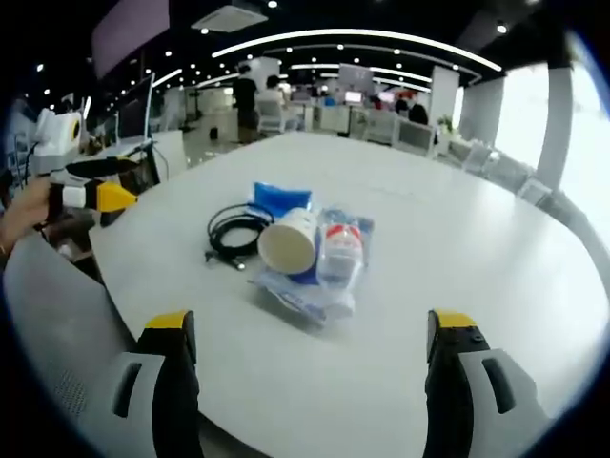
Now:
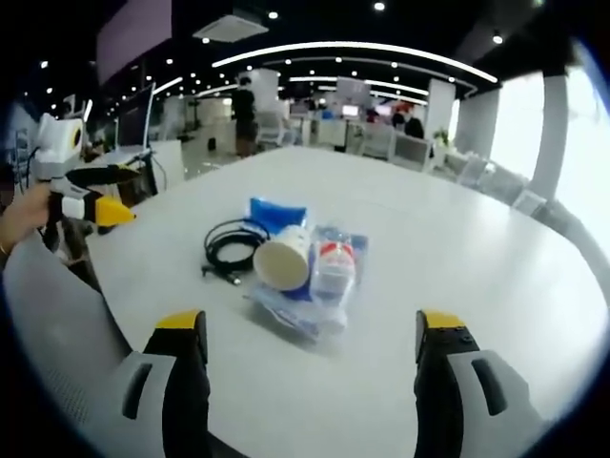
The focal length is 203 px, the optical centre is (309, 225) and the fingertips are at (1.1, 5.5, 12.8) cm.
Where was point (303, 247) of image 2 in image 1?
[309, 230]
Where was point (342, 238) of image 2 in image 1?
[348, 220]
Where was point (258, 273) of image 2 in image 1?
[263, 257]
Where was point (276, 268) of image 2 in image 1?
[282, 252]
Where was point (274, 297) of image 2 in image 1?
[279, 281]
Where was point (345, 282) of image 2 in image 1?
[352, 265]
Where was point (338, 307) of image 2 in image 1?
[345, 291]
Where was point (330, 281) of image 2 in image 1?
[337, 263]
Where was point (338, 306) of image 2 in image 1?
[345, 290]
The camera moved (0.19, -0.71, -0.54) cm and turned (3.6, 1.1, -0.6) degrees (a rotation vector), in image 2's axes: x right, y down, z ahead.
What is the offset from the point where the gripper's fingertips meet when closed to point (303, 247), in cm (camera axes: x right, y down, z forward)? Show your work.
In image 1: (309, 230)
Lens distortion: small
Corrected for the turn = (309, 230) rotated by (-3.6, -1.1, 0.6) degrees = (305, 243)
Parallax in y = 243 - 247 = -4 px, too small to triangulate
Depth ≈ 25.2 cm
Right of the camera ≈ -0.6 cm
Down from the camera ≈ 2.8 cm
From the fingertips = (right, down, depth) - fingertips = (-0.6, 2.8, 25.2) - (1.1, 5.5, 12.8) = (-1.7, -2.7, 12.4) cm
If I closed now, would that point be between the fingertips? no
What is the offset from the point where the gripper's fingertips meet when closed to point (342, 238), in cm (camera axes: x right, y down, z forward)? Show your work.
In image 1: (348, 220)
Lens distortion: small
Corrected for the turn = (348, 220) rotated by (-3.6, -1.1, 0.6) degrees = (344, 233)
Parallax in y = 233 - 238 = -5 px, too small to triangulate
Depth ≈ 28.0 cm
Right of the camera = (x - centre x) * depth / focal length = (342 - 309) * 28.0 / 203 = 4.6 cm
Down from the camera = (y - centre y) * depth / focal length = (238 - 225) * 28.0 / 203 = 1.8 cm
From the fingertips = (right, down, depth) - fingertips = (4.6, 1.8, 28.0) - (1.1, 5.5, 12.8) = (3.5, -3.7, 15.2) cm
If I closed now, would that point be between the fingertips? no
